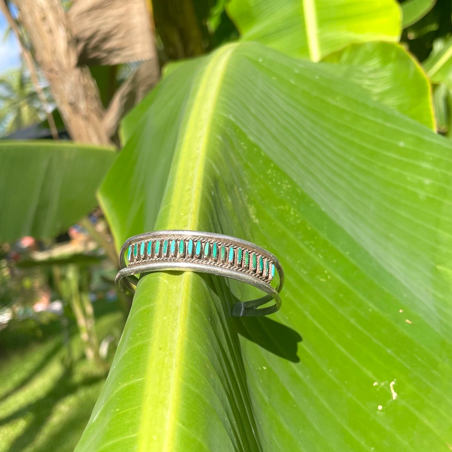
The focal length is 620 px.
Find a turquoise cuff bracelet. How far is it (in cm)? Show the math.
Location: (204, 261)
Edges: (121, 248), (283, 277)
Size in the image = sqrt((283 - 121)^2 + (277 - 248)^2) = 165 px
Actual size ≈ 6.0 cm
Distance from the camera = focal length * actual size / size in the image = 620 * 6.0 / 165 = 22.5 cm
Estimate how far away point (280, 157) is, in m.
0.305
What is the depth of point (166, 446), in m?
0.184
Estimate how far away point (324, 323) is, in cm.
26.2
